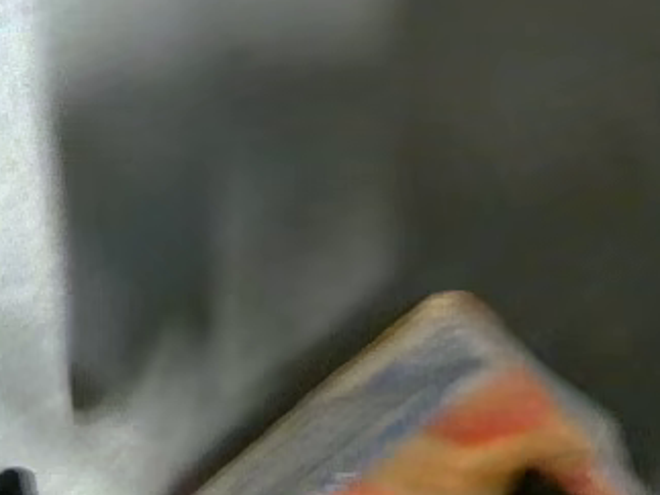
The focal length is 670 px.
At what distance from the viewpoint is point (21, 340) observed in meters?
0.099

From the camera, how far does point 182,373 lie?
102 millimetres

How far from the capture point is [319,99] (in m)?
0.090

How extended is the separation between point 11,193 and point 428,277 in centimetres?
6.2

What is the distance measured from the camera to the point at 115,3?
0.276 feet

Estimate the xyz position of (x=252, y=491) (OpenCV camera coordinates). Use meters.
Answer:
(-0.012, 0.037, 0.100)

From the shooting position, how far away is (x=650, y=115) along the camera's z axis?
0.306 feet

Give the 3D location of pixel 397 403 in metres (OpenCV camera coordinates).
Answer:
(0.009, 0.022, 0.092)

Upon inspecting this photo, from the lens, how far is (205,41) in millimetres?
87

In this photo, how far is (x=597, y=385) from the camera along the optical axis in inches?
4.17

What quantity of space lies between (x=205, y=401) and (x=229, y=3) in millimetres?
59

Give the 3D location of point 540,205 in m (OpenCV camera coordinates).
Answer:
(0.029, -0.006, 0.096)

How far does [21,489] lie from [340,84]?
0.071 m

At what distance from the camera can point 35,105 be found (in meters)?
0.088

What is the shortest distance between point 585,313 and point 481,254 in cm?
1.9

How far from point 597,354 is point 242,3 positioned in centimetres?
7.3

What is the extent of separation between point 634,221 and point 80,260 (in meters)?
0.080

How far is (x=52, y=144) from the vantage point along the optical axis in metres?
0.090
